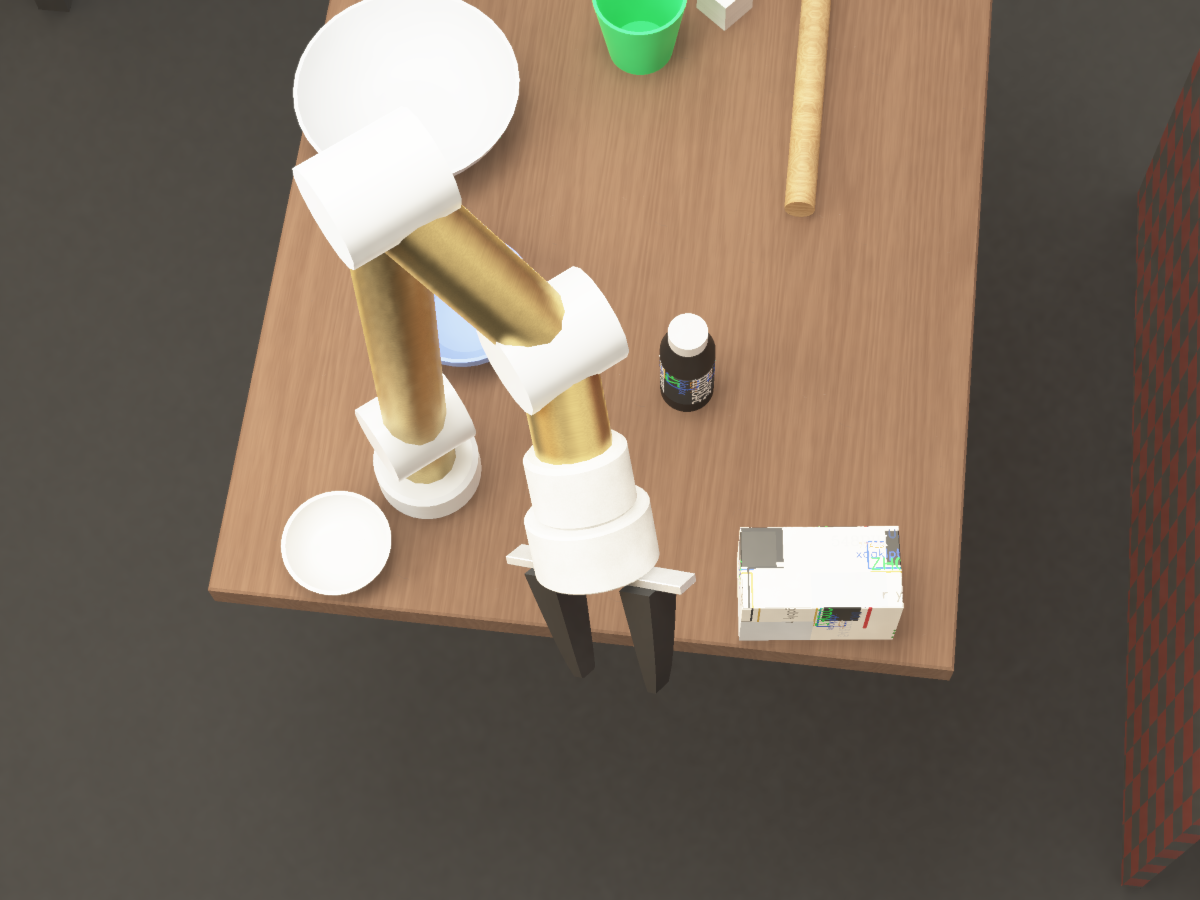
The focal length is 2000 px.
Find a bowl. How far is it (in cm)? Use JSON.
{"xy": [412, 71], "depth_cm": 171.0}
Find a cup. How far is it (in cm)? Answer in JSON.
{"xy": [640, 45], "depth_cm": 165.1}
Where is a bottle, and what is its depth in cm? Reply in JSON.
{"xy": [687, 364], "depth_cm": 151.4}
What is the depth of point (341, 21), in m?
1.677
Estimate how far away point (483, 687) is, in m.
2.199
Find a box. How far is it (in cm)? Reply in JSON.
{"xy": [819, 583], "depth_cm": 144.7}
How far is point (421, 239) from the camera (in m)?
1.069
